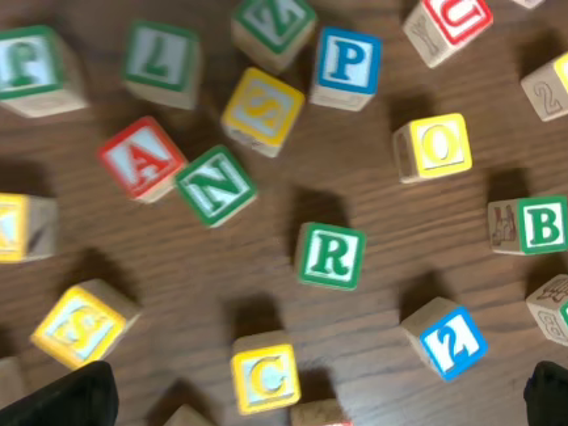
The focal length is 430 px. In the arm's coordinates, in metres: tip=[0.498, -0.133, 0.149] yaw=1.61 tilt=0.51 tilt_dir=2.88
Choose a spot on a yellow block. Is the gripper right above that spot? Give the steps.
Yellow block: pixel (264, 367)
Where the gripper would land: (274, 305)
Gap right in the picture ≈ -0.007 m
Gap up in the picture ≈ -0.026 m
Picture right, in the arm's axes = (cos(yaw), sin(yaw)) = (cos(1.61), sin(1.61)) = (-0.039, 0.999)
Picture up, in the arm's axes = (-sin(yaw), cos(yaw)) = (-0.999, -0.039)
Move = gap right × picture right + gap up × picture up = -0.007 × (-0.039, 0.999) + (-0.026) × (-0.999, -0.039) = (0.026, -0.006) m
New position = tip + move = (0.498, -0.133) + (0.026, -0.006) = (0.524, -0.139) m
Length of the move = √(0.026² + (-0.006)²) = 0.027 m
Lined up (within 0.02 m)? 0.027 ≥ 0.02, so no
